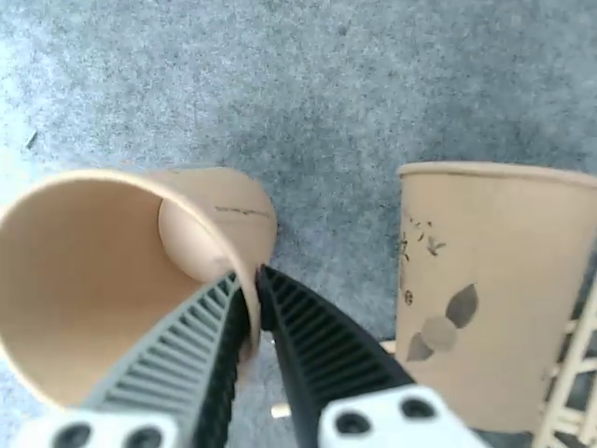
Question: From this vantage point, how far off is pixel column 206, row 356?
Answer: About 94 mm.

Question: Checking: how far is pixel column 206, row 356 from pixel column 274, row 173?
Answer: My estimate is 124 mm.

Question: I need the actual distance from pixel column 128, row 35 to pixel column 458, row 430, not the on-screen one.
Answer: They're about 204 mm apart.

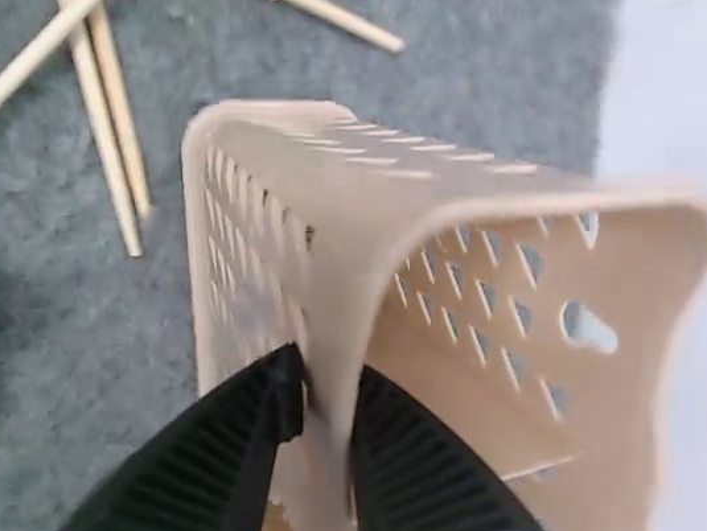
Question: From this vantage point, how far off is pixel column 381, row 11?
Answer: About 264 mm.

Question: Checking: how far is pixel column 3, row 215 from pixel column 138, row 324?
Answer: My estimate is 65 mm.

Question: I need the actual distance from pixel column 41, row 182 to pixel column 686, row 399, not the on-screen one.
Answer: They're about 328 mm apart.

